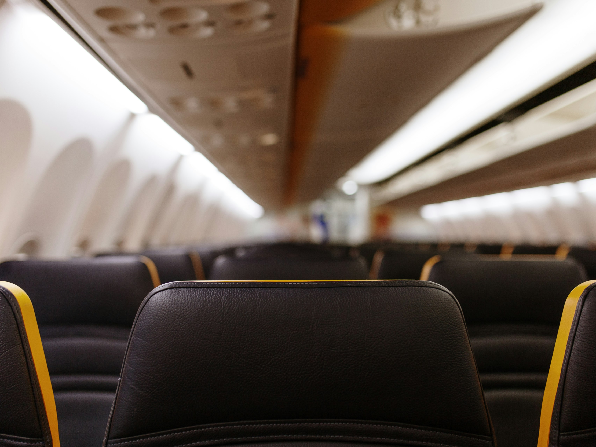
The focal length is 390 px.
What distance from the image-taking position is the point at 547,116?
18.5 ft

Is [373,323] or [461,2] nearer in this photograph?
[373,323]

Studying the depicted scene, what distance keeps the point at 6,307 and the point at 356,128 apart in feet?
21.9

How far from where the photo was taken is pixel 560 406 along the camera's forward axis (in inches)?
34.7

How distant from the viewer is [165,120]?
5529 millimetres

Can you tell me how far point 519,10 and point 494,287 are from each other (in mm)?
3146

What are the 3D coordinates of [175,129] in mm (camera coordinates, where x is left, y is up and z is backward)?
(1891, 1448, -6021)

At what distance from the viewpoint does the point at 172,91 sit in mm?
4262

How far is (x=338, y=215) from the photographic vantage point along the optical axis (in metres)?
23.9

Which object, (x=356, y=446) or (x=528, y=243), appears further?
(x=528, y=243)

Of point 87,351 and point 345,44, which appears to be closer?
point 87,351

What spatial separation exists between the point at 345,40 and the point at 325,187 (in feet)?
37.4

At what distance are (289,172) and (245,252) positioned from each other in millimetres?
6802

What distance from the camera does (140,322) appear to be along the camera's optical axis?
87 cm

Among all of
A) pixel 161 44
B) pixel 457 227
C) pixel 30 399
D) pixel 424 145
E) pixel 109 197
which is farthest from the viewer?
pixel 457 227

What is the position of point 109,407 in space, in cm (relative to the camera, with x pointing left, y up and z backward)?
(83, -82, -172)

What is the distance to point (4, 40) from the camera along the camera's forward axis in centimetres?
284

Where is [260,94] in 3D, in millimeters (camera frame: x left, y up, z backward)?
(429, 1484, -4454)

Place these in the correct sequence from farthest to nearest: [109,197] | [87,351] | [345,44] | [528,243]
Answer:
[528,243]
[109,197]
[345,44]
[87,351]

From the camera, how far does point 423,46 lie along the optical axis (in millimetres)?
3920

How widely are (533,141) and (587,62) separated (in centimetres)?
211

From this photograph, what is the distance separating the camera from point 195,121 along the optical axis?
18.0 ft

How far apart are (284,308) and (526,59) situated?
535 cm
